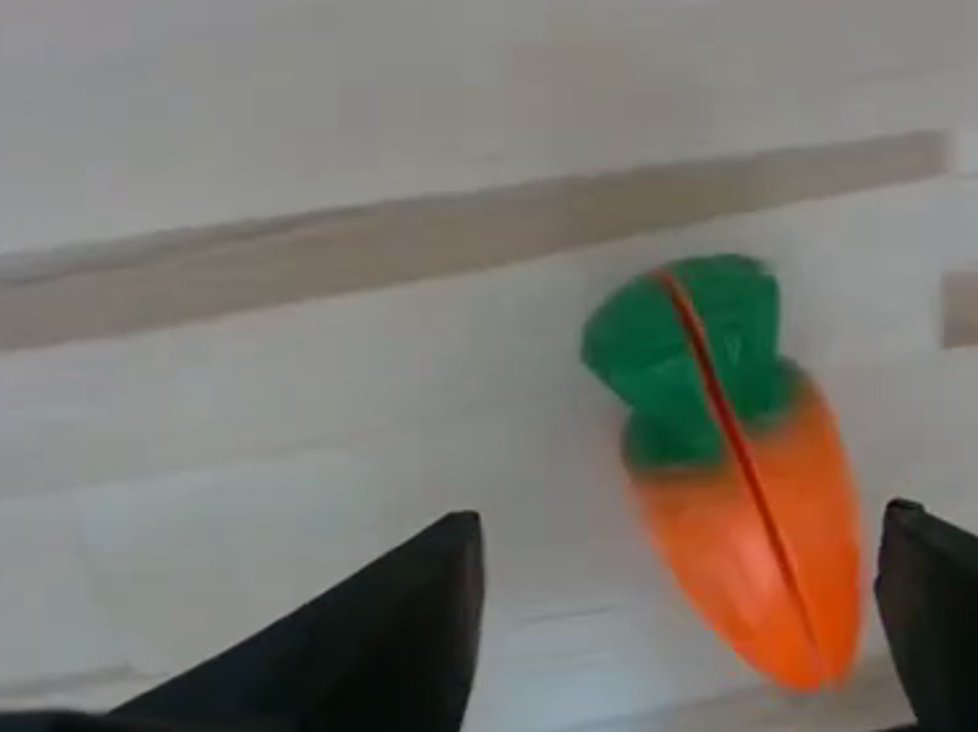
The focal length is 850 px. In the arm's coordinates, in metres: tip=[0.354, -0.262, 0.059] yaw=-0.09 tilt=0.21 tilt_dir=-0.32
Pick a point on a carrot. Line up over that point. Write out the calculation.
Carrot: at (733, 474)
Going straight down, the gripper lands at: (586, 378)
Error right in the picture ≈ 0.017 m
Error up in the picture ≈ -0.004 m
Picture right, in the arm's axes = (cos(yaw), sin(yaw)) = (cos(-0.09), sin(-0.09)) = (0.996, -0.090)
Picture up, in the arm's axes = (-sin(yaw), cos(yaw)) = (0.090, 0.996)
Move = error right × picture right + error up × picture up = 0.017 × (0.996, -0.090) + (-0.004) × (0.090, 0.996) = (0.017, -0.006) m
Target = tip + move = (0.354, -0.262) + (0.017, -0.006) = (0.371, -0.268) m
Length of the move = √(0.017² + (-0.006)²) = 0.018 m
Lined up before moving (within 0.02 m)? 0.018 < 0.02, so yes
